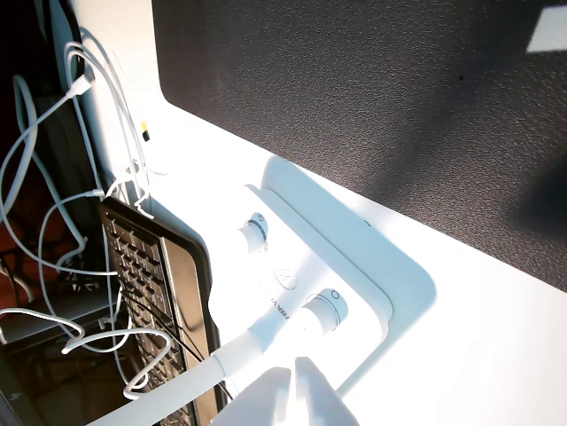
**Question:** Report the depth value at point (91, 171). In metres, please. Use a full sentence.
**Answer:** The scene depth at point (91, 171) is 0.307 m.

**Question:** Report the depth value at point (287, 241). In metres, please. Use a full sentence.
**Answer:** The scene depth at point (287, 241) is 0.108 m.

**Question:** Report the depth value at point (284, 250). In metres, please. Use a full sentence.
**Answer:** The scene depth at point (284, 250) is 0.110 m.

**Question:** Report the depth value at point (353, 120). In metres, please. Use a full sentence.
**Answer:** The scene depth at point (353, 120) is 0.085 m.

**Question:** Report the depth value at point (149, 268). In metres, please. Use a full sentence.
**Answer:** The scene depth at point (149, 268) is 0.234 m.

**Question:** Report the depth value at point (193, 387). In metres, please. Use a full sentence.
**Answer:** The scene depth at point (193, 387) is 0.126 m.

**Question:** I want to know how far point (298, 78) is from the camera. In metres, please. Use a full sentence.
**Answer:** Along the camera's viewing axis, point (298, 78) is 0.094 m out.

